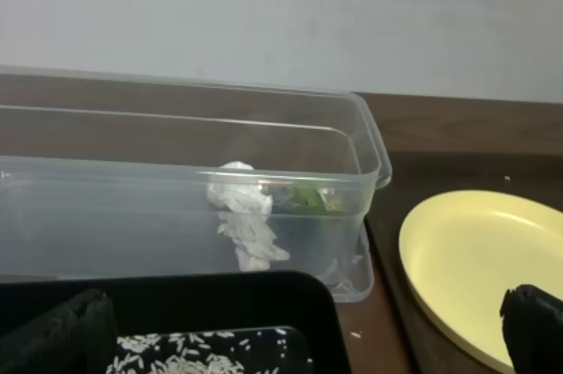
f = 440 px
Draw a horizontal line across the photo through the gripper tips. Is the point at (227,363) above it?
No.

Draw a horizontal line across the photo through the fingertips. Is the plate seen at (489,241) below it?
No.

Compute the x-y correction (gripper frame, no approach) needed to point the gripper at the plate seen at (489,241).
6.0 inches right, then 6.1 inches down.

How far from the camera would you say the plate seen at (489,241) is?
Roughly 14.4 inches.

